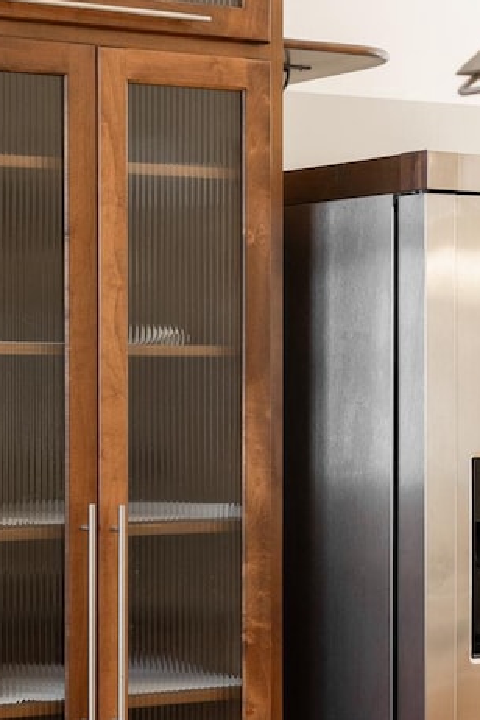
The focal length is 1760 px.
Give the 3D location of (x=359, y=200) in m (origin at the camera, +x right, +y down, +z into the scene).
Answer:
(0.21, -0.28, 3.12)

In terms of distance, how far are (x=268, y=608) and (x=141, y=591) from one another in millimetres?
240

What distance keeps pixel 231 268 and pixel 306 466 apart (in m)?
0.44

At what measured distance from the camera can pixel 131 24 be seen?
294 cm

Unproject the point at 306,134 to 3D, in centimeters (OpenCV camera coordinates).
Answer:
(14, -49, 381)

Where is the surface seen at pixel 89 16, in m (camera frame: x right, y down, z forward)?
(-0.25, -0.57, 2.90)

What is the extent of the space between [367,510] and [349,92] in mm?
1149

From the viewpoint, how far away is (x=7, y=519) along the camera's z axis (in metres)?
2.82

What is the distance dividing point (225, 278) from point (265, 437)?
284 millimetres

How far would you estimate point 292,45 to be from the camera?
11.1ft

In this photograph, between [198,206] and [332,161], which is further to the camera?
[332,161]

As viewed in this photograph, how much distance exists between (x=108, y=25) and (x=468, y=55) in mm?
1321

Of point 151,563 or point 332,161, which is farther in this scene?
point 332,161

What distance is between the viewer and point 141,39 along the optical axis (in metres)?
2.98

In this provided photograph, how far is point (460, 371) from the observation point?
302 centimetres

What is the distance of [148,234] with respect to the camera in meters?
2.96

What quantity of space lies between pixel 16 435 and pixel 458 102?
1632 mm

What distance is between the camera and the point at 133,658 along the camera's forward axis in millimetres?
2947

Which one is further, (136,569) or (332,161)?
(332,161)

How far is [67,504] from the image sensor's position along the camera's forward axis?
2.86 m

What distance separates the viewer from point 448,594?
9.81 ft
